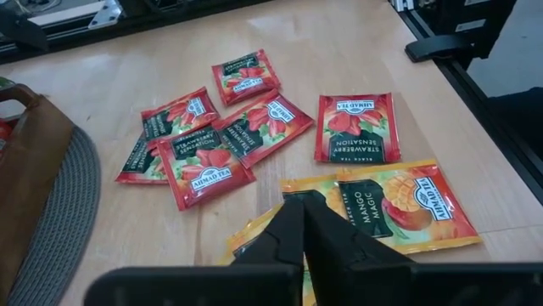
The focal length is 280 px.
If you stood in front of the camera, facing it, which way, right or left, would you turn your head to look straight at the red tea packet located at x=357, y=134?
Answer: left
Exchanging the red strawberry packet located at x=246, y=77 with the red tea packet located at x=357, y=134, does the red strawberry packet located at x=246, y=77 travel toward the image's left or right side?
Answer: right
